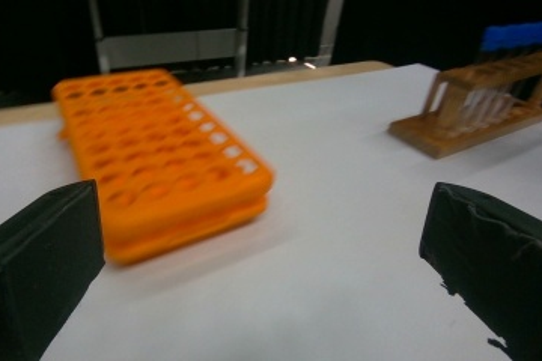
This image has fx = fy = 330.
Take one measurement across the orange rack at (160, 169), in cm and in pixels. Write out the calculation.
Physical span ~ 12.3 cm
Edges: (82, 178), (223, 126)
Apparent span = sqrt((223 - 82)**2 + (178 - 126)**2) = 150 px
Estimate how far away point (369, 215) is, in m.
0.273
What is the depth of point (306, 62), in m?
2.608
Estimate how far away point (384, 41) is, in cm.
134.3
